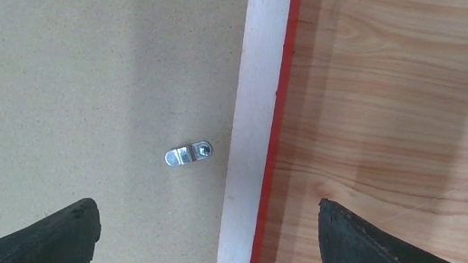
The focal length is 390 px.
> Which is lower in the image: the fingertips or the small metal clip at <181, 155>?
The fingertips.
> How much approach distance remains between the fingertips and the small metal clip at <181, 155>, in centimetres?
About 3.7cm.
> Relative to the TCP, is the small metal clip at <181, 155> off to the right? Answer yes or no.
No.
